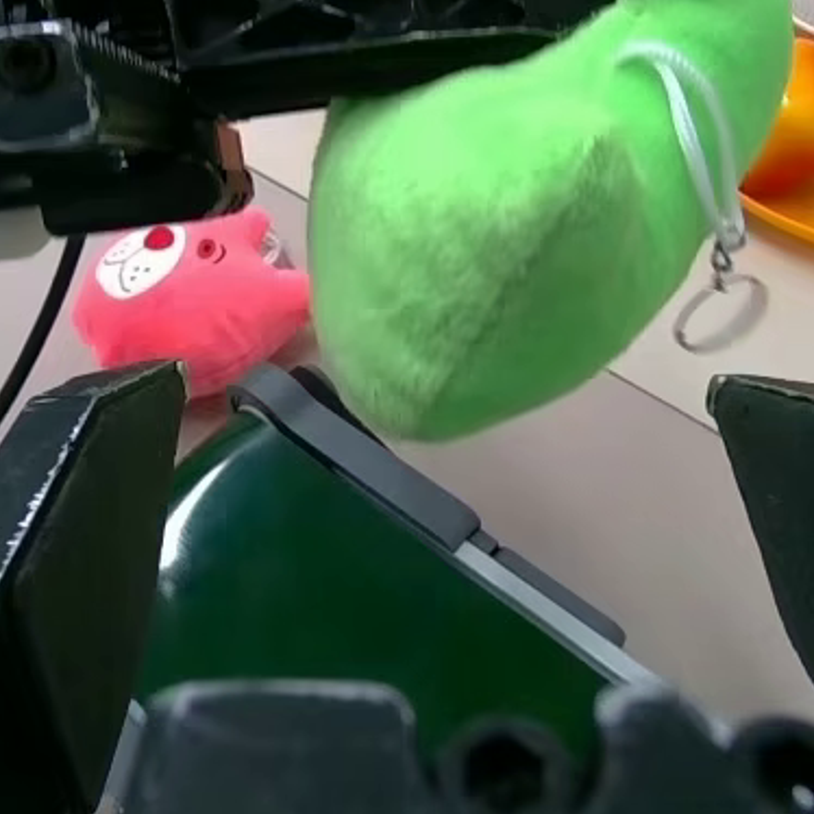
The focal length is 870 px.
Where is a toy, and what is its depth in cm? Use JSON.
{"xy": [534, 214], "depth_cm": 9.4}
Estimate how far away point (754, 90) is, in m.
0.123
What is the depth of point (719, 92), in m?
0.118
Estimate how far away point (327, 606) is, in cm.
22.6
